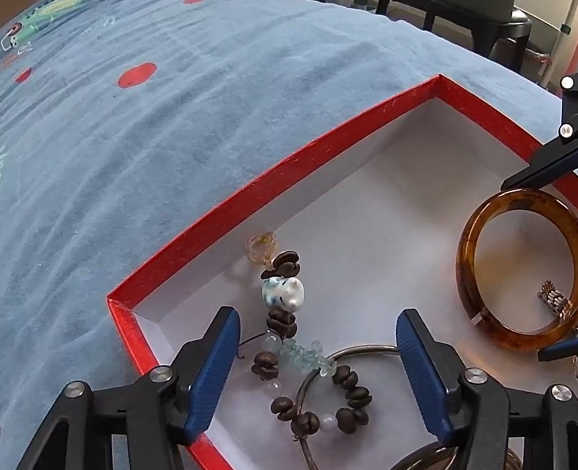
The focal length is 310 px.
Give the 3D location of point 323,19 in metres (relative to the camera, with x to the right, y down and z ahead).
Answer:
(0.034, -0.249, 0.297)

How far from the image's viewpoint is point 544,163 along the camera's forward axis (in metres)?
0.107

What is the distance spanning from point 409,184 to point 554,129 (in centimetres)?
16.9

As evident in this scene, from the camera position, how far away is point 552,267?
0.126 meters

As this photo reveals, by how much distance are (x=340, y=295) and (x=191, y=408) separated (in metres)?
0.082

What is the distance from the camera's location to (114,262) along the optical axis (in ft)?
0.481

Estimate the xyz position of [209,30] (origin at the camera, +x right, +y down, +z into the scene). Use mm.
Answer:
(-100, -242, 306)

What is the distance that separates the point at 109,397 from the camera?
0.221 ft

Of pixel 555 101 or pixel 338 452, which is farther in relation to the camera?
pixel 555 101

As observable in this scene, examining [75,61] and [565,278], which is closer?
[565,278]

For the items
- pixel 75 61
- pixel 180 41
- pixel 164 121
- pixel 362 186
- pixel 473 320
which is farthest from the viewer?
pixel 75 61

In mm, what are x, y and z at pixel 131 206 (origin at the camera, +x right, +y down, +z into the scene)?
(-92, -16, 166)

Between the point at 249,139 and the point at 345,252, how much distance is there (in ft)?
0.310

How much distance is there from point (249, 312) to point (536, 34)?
151.2 centimetres

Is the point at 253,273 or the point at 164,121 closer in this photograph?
the point at 253,273

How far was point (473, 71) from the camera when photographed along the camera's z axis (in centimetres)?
22.3

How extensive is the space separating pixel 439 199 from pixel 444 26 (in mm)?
1397

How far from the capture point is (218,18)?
33.4 cm

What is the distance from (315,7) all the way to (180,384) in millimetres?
434

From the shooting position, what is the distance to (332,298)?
132 mm

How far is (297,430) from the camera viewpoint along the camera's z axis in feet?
0.319

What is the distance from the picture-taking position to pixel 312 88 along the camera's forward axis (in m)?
0.208

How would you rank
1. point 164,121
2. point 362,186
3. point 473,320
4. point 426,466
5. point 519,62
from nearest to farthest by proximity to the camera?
1. point 426,466
2. point 473,320
3. point 362,186
4. point 164,121
5. point 519,62
